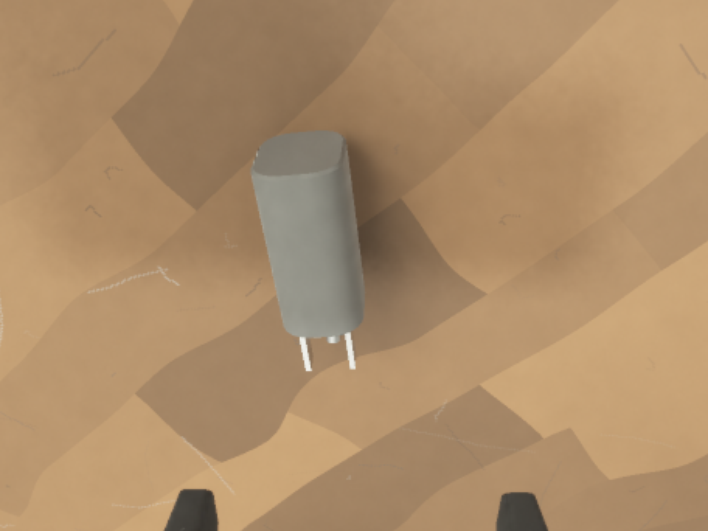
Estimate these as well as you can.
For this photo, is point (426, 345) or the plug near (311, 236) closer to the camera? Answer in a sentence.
Of point (426, 345) and the plug near (311, 236), nearest the camera position is the plug near (311, 236).
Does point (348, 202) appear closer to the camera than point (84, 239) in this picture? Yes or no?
yes
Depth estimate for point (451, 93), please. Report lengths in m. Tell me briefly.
Point (451, 93) lies at roughly 0.175 metres from the camera.
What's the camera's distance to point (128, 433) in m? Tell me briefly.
The camera is separated from point (128, 433) by 0.246 metres.
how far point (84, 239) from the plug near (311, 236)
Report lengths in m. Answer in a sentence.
The plug near (311, 236) lies at a distance from point (84, 239) of about 0.077 metres.
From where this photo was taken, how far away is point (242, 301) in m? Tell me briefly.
The camera depth at point (242, 301) is 0.212 metres.
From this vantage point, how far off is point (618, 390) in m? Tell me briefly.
The z-distance from the camera to point (618, 390) is 0.226 metres.
